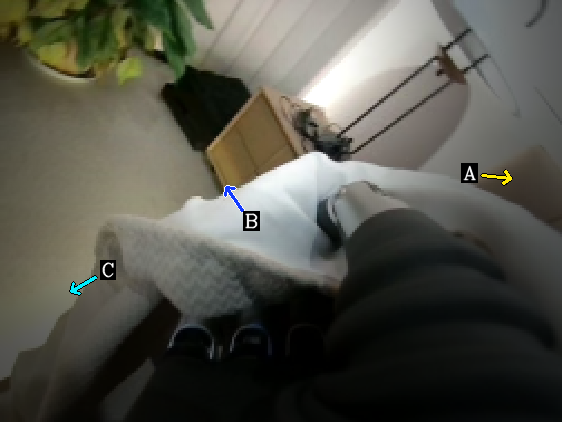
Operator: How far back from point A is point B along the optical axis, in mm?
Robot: 364
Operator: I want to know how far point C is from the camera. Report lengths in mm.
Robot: 508
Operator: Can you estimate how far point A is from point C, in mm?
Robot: 834
